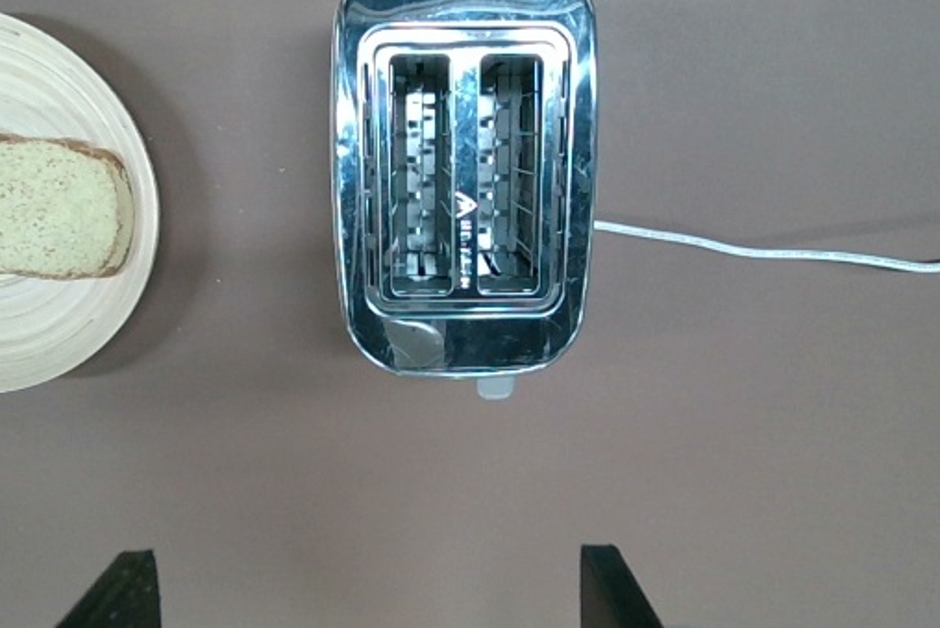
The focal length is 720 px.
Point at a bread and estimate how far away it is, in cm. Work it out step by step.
Pixel: (39, 204)
Endpoints: (36, 276), (45, 139)
Apparent span = sqrt((45 - 36)^2 + (276 - 139)^2) = 137 px
Real span ≈ 11.0 cm
Depth = focal length * real span / apparent span = 720 * 11.0 / 137 = 57.8 cm
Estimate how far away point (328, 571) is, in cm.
67.6
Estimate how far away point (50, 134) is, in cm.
56.8
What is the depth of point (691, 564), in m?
0.677
